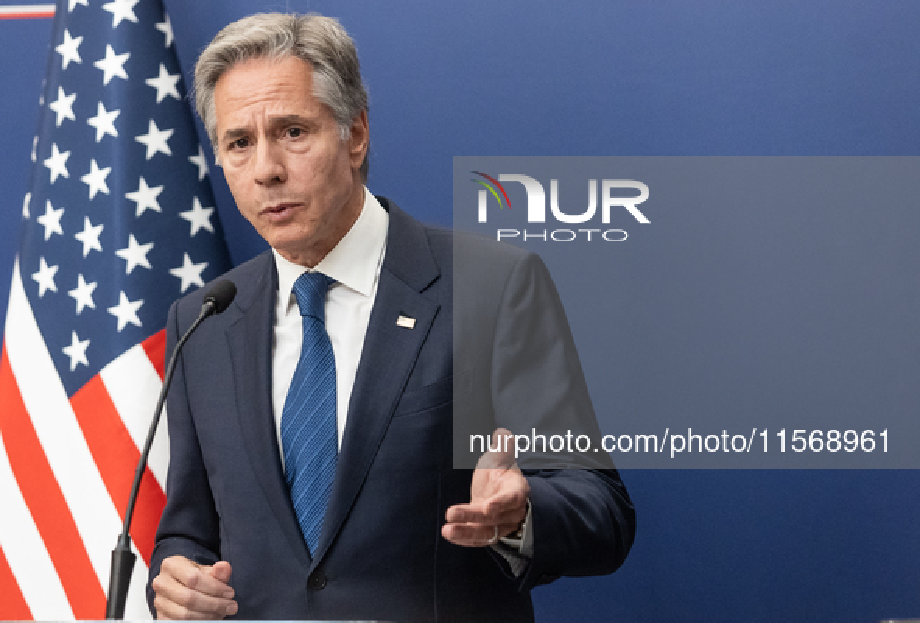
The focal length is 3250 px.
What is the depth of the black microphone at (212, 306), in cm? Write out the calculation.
Edges: (223, 280), (106, 619)
Real span across the view ≈ 32.6 cm
Span in the image = √((223 − 106)² + (619 − 280)²) = 359 px
Distance = focal length × real span ÷ span in the image = 3250 × 32.6 ÷ 359 = 295.1 cm
